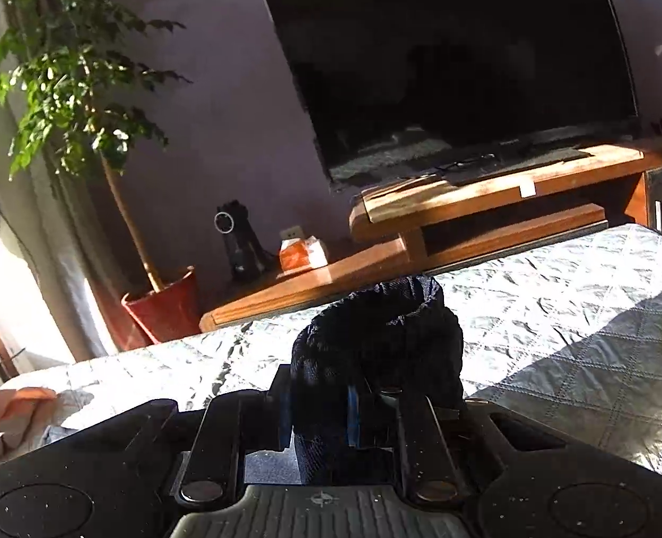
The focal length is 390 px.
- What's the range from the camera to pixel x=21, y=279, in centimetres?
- Roughly 102.5 centimetres
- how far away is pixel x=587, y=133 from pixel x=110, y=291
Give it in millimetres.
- Roughly 1586 millimetres
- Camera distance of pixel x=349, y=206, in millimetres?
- Roughly 1328 millimetres
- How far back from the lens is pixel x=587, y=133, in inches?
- Roughly 37.8 inches
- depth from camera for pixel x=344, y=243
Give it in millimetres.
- Roughly 1259 millimetres
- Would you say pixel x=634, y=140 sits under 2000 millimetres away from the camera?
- Yep
